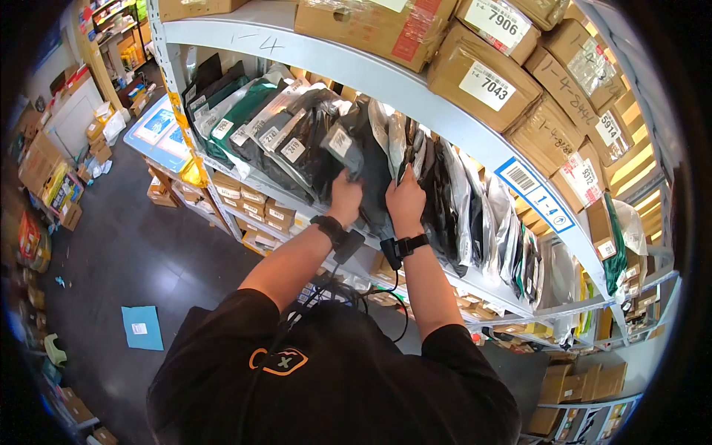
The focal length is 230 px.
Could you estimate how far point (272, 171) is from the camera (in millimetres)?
527

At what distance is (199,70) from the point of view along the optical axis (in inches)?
16.43

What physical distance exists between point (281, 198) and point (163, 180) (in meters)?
0.964

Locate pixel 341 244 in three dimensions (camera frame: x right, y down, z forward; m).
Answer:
(0.000, 0.046, 0.432)

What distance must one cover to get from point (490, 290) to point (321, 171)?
695 mm

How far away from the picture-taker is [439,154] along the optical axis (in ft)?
1.798

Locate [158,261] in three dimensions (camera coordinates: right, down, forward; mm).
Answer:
(-1219, 273, 1145)

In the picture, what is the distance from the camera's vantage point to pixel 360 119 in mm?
491

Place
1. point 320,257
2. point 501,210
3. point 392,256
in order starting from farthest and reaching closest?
point 501,210 → point 392,256 → point 320,257

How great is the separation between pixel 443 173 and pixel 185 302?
5.025 ft

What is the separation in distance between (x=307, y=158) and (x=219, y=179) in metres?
0.399

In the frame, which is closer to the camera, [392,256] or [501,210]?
[392,256]

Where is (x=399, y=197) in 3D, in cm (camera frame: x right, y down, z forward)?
(11.9, -4.7, 44.7)

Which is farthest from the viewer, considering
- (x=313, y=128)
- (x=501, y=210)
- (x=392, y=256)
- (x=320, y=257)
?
(x=501, y=210)

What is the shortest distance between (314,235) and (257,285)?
140 millimetres

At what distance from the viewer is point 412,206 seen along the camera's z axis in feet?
1.441

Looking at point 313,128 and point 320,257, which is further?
point 313,128

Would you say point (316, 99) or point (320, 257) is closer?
point (320, 257)

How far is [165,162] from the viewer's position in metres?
0.651

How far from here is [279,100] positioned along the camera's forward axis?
1.679 ft

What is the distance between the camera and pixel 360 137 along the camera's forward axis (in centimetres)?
49.4

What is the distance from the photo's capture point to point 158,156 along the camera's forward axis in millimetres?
649

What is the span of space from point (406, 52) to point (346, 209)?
321 mm
